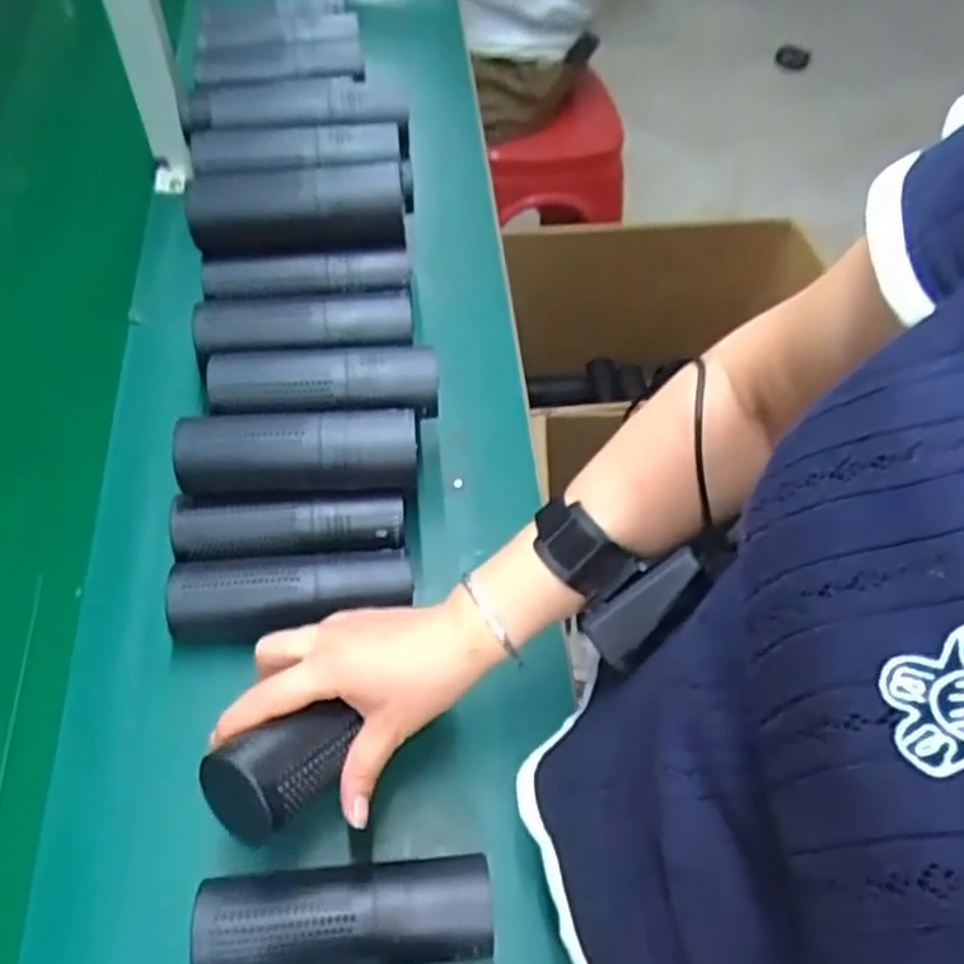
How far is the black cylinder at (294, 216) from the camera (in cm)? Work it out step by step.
Opposite edges: (186, 218), (403, 203)
True span ≈ 17.2 cm
Span in pixels = √((403 − 186)² + (218 − 203)²) = 218 px
Focal length ≈ 800 px
Distance from the camera = focal length × true span / span in pixels = 800 × 17.2 / 218 = 63.1 cm
